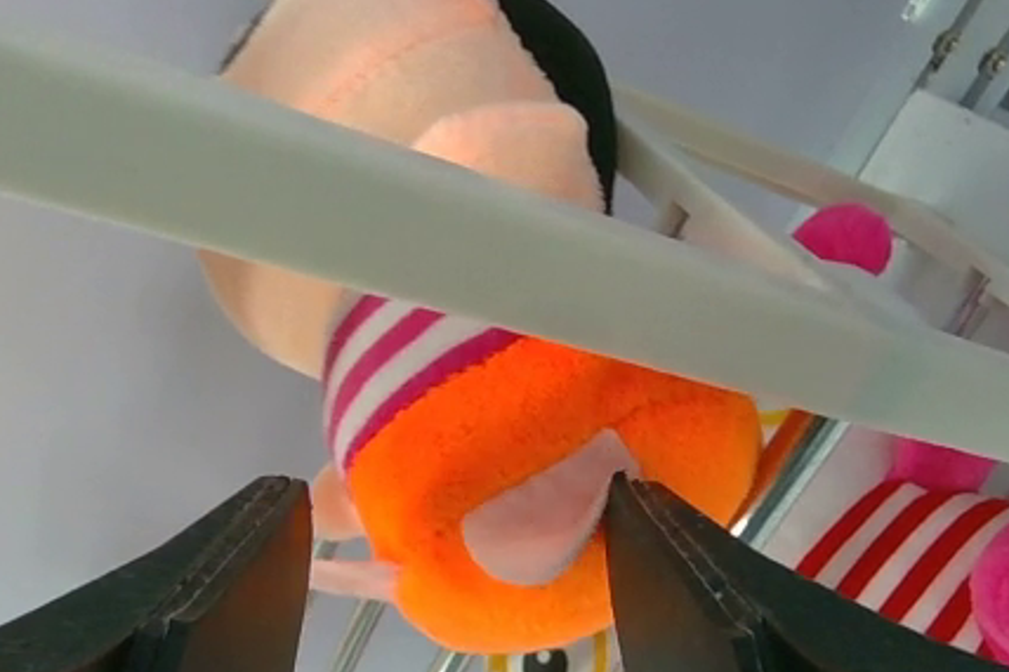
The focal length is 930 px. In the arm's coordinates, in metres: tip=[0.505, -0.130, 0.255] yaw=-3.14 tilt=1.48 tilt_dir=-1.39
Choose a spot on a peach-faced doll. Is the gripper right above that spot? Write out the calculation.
Peach-faced doll: at (512, 468)
Where the gripper would land: (525, 502)
Gap right in the picture ≈ 0.002 m
Gap up in the picture ≈ 0.005 m
Picture right, in the arm's axes = (cos(yaw), sin(yaw)) = (cos(-3.14), sin(-3.14)) = (-1.000, -0.002)
Picture up, in the arm's axes = (-sin(yaw), cos(yaw)) = (0.002, -1.000)
Move = gap right × picture right + gap up × picture up = 0.002 × (-1.000, -0.002) + 0.005 × (0.002, -1.000) = (-0.002, -0.005) m
Goal = tip + move = (0.505, -0.130) + (-0.002, -0.005) = (0.503, -0.135) m
Length of the move = √((-0.002)² + (-0.005)²) = 0.005 m
Lined up (within 0.02 m)? 0.005 < 0.02, so yes
